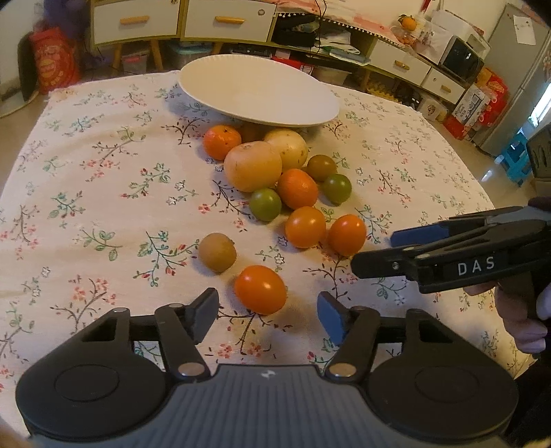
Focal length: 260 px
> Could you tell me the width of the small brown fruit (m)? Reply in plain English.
The real width of the small brown fruit is roughly 0.027 m.
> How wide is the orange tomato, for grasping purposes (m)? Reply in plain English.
Edge to edge, the orange tomato spans 0.036 m.
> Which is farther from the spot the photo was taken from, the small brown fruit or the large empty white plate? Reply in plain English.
When the small brown fruit and the large empty white plate are compared by camera distance, the farther is the large empty white plate.
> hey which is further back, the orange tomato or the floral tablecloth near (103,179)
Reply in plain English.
Given the orange tomato and the floral tablecloth, the farther one from the lens is the floral tablecloth.
